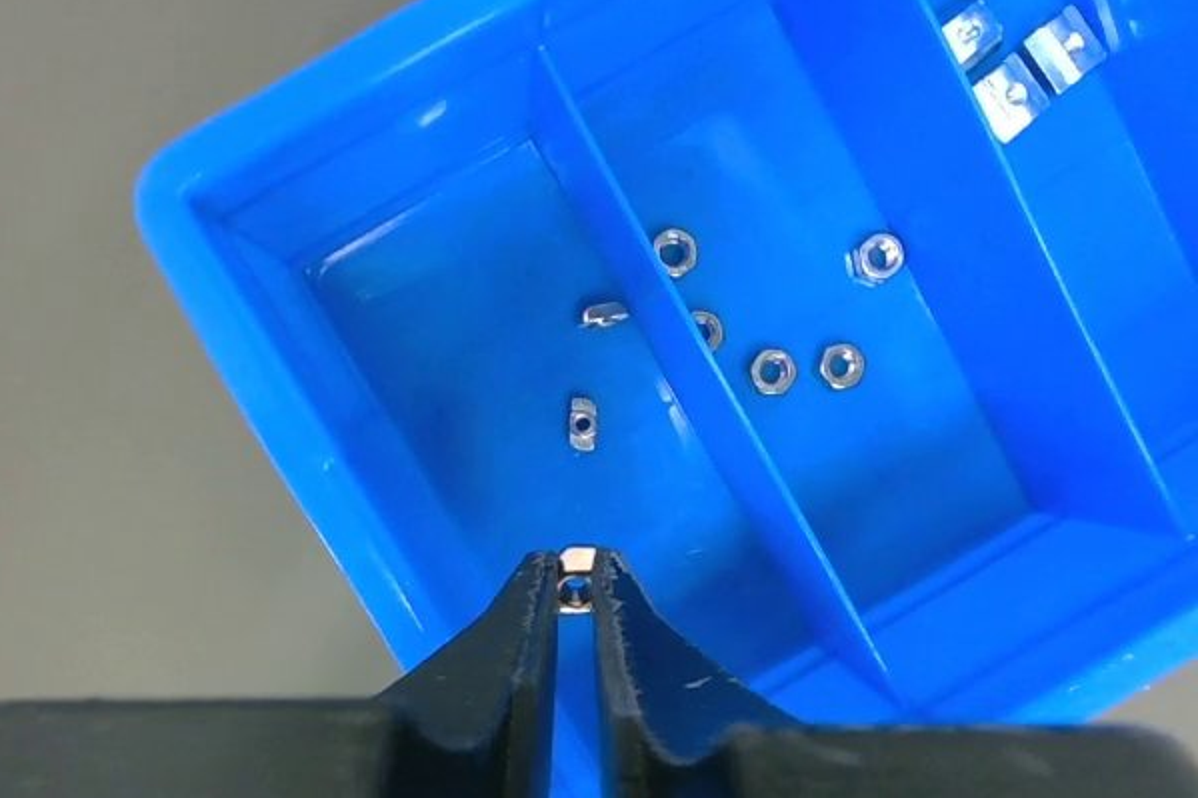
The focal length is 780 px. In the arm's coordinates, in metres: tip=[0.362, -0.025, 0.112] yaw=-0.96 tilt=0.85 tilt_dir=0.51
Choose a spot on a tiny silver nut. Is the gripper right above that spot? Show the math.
Tiny silver nut: pixel (881, 257)
Spot straight below the gripper: (573, 569)
Error right in the picture ≈ 0.103 m
Error up in the picture ≈ 0.081 m
Picture right, in the arm's axes = (cos(yaw), sin(yaw)) = (cos(-0.96), sin(-0.96)) = (0.574, -0.819)
Picture up, in the arm's axes = (-sin(yaw), cos(yaw)) = (0.819, 0.574)
Move = error right × picture right + error up × picture up = 0.103 × (0.574, -0.819) + 0.081 × (0.819, 0.574) = (0.125, -0.038) m
New position = tip + move = (0.362, -0.025) + (0.125, -0.038) = (0.487, -0.063) m
Length of the move = √(0.125² + (-0.038)²) = 0.131 m
Lined up (within 0.02 m)? 0.131 ≥ 0.02, so no
